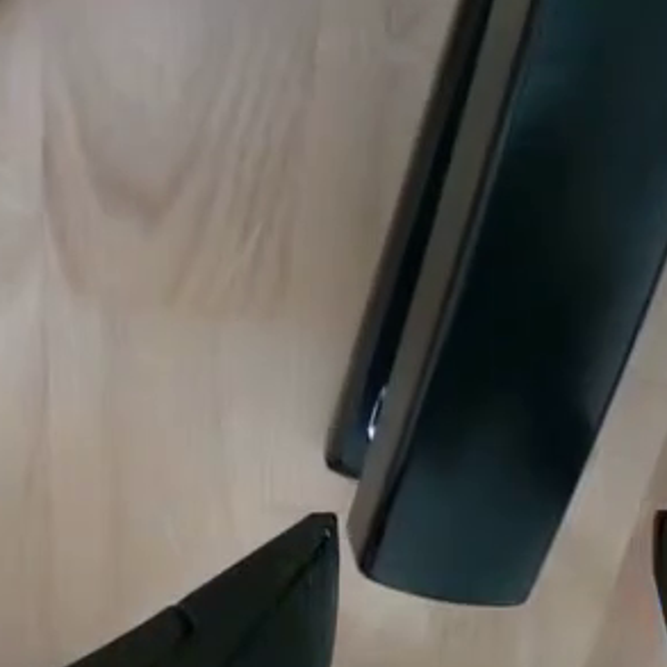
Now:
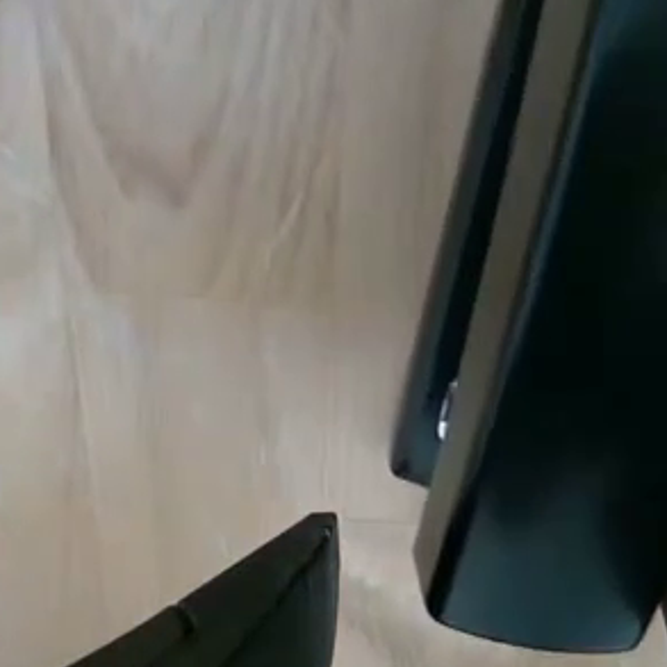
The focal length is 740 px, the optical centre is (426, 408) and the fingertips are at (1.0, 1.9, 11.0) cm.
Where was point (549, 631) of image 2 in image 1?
[457, 581]
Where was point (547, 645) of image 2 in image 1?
[455, 592]
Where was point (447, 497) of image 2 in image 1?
[380, 473]
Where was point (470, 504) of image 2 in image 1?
[399, 476]
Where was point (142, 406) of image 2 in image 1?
[105, 400]
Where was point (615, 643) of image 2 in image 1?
[509, 597]
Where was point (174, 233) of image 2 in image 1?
[146, 250]
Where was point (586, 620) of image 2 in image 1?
[487, 575]
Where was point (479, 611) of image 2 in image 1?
[403, 565]
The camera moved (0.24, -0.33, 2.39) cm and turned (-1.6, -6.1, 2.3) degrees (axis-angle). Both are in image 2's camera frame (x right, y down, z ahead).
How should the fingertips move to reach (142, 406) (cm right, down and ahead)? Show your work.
Same point in image 1: (105, 400)
Lens distortion: small
Corrected for the turn = (105, 400) rotated by (1.6, 6.1, -2.3) degrees = (194, 391)
Disparity in x = 194 - 142 = 52 px
Pixels from centre = 194 - 426 = -232 px
Depth = (focal length * move right - pixels from centre * move ahead) / disparity = (740 * 0.24 - (-232) * 2.39) / 52 = (177.6 - (-554.48)) / 52 = 732.08 / 52 = 14.1 cm
Right of the camera = (x - centre x) * depth / focal length = (142 - 426) * 14.1 / 740 = -5.4 cm
Down from the camera = (y - centre y) * depth / focal length = (406 - 408) * 14.1 / 740 = 0.0 cm
Offset = (right, down, depth) - fingertips = (-5.4, 0.0, 14.1) - (1.0, 1.9, 11.0) = (-6.4, -1.9, 3.1) cm
Between the fingers? no
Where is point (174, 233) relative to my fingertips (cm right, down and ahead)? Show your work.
Same point in image 1: (146, 250)
Lens distortion: small
Corrected for the turn = (146, 250) rotated by (1.6, 6.1, -2.3) degrees = (225, 244)
Disparity in x = 225 - 174 = 51 px
Pixels from centre = 225 - 426 = -201 px
Depth = (focal length * move right - pixels from centre * move ahead) / disparity = (740 * 0.24 - (-201) * 2.39) / 51 = (177.6 - (-480.39)) / 51 = 657.99 / 51 = 12.9 cm
Right of the camera = (x - centre x) * depth / focal length = (174 - 426) * 12.9 / 740 = -4.4 cm
Down from the camera = (y - centre y) * depth / focal length = (233 - 408) * 12.9 / 740 = -3.1 cm
Offset = (right, down, depth) - fingertips = (-4.4, -3.1, 12.9) - (1.0, 1.9, 11.0) = (-5.4, -5.0, 1.9) cm
Between the fingers? no
